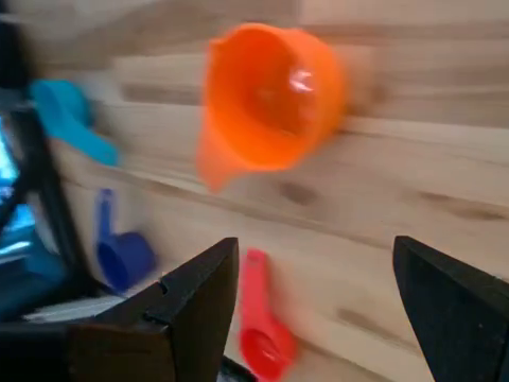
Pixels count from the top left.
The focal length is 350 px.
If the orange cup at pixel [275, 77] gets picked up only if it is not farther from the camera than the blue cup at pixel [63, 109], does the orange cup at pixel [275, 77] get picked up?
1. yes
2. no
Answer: 1
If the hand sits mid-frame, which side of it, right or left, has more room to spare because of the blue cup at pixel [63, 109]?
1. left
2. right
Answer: 2
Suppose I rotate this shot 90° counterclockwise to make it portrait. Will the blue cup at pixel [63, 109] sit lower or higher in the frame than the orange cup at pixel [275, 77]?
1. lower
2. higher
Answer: 1
